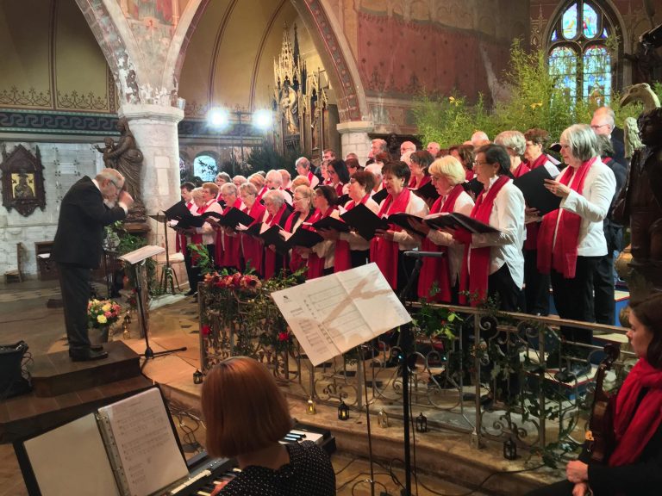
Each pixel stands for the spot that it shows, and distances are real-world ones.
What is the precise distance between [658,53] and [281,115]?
870 centimetres

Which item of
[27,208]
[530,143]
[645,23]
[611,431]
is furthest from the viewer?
[645,23]

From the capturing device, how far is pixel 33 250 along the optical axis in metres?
12.6

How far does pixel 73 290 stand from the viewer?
490 cm

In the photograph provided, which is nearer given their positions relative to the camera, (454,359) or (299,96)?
(454,359)

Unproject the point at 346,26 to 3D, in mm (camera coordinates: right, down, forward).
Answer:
(299, -4396, 11789)

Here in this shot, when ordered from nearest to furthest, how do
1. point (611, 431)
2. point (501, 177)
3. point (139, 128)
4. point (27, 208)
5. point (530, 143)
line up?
point (611, 431), point (501, 177), point (530, 143), point (139, 128), point (27, 208)

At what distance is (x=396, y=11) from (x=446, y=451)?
1103 cm

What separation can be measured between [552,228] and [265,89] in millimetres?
12494

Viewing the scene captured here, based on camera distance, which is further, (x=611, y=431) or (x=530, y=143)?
(x=530, y=143)

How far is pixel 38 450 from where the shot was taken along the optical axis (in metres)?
2.21

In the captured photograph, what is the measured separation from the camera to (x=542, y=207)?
4297mm

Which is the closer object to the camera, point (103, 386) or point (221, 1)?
point (103, 386)

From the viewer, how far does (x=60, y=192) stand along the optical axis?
1295 centimetres

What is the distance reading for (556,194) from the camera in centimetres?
366

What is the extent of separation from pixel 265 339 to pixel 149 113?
610 cm

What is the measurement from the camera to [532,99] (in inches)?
311

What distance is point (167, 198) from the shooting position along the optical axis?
9609mm

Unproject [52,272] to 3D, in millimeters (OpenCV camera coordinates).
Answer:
(-5885, 518, 12562)

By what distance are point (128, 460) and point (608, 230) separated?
405 centimetres

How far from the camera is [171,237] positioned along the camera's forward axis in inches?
387

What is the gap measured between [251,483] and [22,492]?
8.67 feet

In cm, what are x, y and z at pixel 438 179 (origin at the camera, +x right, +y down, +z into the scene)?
(78, -50, 431)
